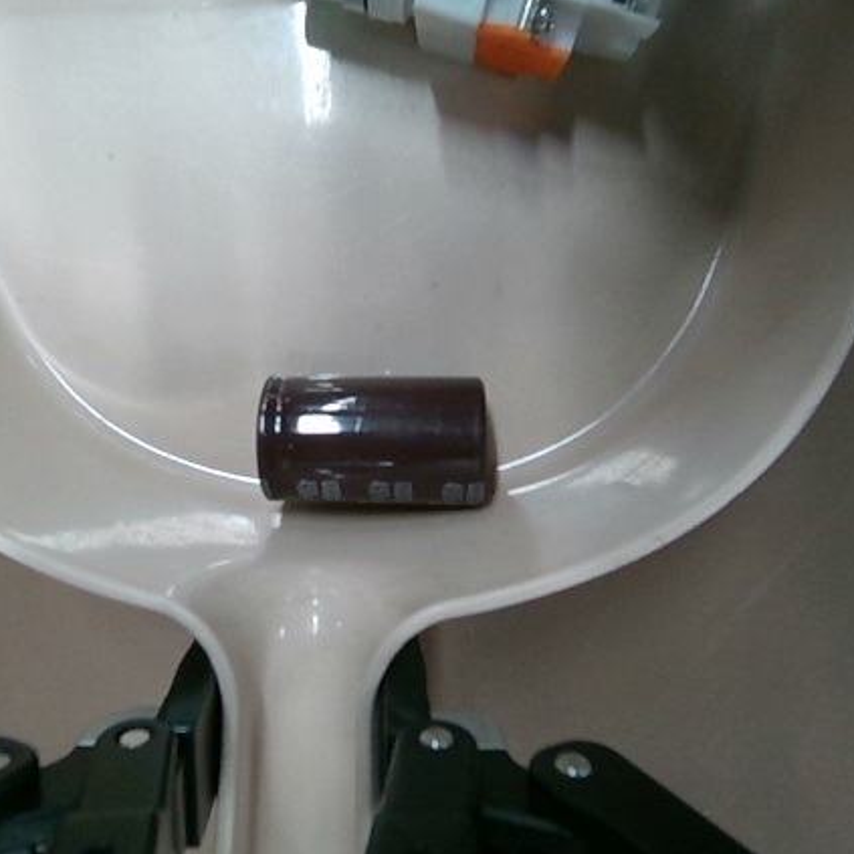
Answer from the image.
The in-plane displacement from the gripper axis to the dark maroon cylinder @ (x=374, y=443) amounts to 1.5 centimetres right and 5.4 centimetres up.
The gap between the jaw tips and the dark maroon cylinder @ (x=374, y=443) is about 6.0 centimetres.
